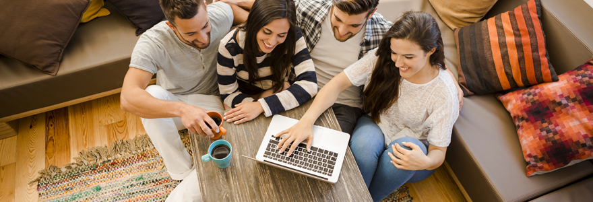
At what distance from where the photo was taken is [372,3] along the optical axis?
4.35ft

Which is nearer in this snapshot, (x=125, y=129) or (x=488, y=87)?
(x=488, y=87)

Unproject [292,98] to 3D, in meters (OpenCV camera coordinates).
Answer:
(-0.02, -0.01, 1.27)

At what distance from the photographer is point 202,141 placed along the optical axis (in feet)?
3.80

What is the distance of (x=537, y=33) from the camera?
5.00ft

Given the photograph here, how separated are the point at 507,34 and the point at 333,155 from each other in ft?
3.76

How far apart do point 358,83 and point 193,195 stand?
2.84 feet

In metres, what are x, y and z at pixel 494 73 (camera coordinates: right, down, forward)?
(0.99, -0.14, 1.57)

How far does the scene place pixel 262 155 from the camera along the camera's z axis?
1096mm

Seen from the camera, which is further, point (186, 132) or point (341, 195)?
point (186, 132)

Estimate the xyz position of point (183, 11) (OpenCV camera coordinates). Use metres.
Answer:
(-0.42, -0.33, 1.18)

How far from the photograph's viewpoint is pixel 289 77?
159 cm

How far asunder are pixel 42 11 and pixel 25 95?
47cm

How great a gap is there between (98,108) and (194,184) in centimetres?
122

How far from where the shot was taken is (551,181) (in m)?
1.35

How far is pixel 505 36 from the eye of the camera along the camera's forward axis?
1569 millimetres

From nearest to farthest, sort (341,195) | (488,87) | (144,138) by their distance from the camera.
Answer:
1. (341,195)
2. (488,87)
3. (144,138)

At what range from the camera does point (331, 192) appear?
105 centimetres

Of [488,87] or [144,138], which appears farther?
[144,138]

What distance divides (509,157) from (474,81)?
41cm

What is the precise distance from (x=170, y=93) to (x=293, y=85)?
604mm

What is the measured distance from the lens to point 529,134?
54.8 inches

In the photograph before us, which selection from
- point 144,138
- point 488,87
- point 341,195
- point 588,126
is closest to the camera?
point 341,195
